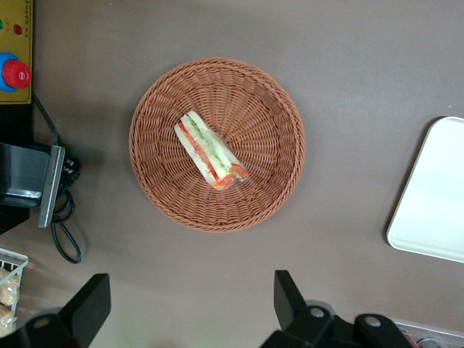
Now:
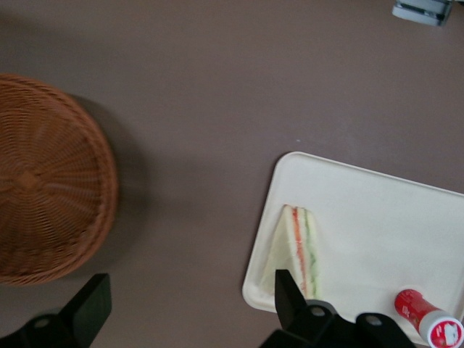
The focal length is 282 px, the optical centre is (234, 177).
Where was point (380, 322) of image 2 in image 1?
on the gripper
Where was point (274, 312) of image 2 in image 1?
[412, 251]
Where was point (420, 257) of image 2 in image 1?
out of view
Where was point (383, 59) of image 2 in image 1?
out of view
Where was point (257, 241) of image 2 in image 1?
[404, 194]
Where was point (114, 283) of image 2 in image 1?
[281, 229]
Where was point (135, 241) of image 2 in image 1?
[301, 196]
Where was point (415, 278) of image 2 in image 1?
out of view
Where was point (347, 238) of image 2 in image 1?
out of view
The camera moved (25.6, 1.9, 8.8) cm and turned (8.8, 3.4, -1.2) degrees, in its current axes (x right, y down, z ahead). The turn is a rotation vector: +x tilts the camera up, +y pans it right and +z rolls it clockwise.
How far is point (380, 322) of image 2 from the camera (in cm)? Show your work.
In image 1: it moves with the camera, so can't triangulate
Depth by eye ≈ 9.5 cm
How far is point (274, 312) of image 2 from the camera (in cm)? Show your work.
In image 1: (412, 251)
Lens distortion: small
With the camera's turn undone = (412, 251) rotated by (-8.8, -3.4, 1.2) degrees = (396, 300)
Parallax in x = 396 - 274 = 122 px
Pixels from centre = 396 - 234 = 162 px
Depth = (focal length × move right - pixels from centre × move ahead) / parallax = (282 × 25.6 - 162 × 8.8) / 122 = (7219.2 - 1425.6) / 122 = 5793.6 / 122 = 47.5 cm
